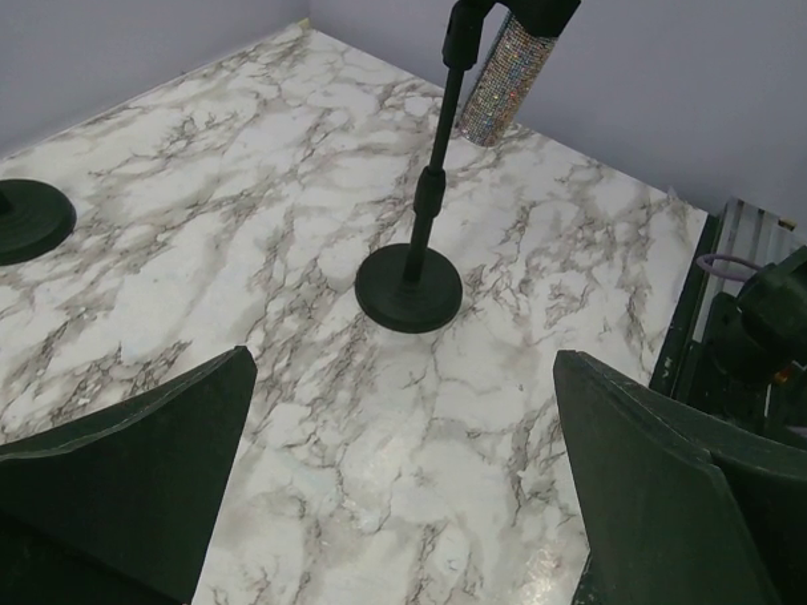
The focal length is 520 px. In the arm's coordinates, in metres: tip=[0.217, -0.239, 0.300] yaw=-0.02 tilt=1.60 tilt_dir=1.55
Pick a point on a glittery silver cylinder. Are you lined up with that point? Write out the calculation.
Glittery silver cylinder: pixel (519, 55)
Where the gripper would land if lowered vertically: (361, 595)
Error right in the picture ≈ 0.069 m
Error up in the picture ≈ 0.264 m
Picture right, in the arm's axes = (cos(yaw), sin(yaw)) = (cos(-0.02), sin(-0.02)) = (1.000, -0.020)
Picture up, in the arm's axes = (-sin(yaw), cos(yaw)) = (0.020, 1.000)
Move = error right * picture right + error up * picture up = 0.069 * (1.000, -0.020) + 0.264 * (0.020, 1.000) = (0.074, 0.263) m
Target = tip + move = (0.217, -0.239) + (0.074, 0.263) = (0.291, 0.024) m
Distance to move = sqrt(0.074^2 + 0.263^2) = 0.273 m
Lined up (within 0.02 m)? 0.273 >= 0.02, so no
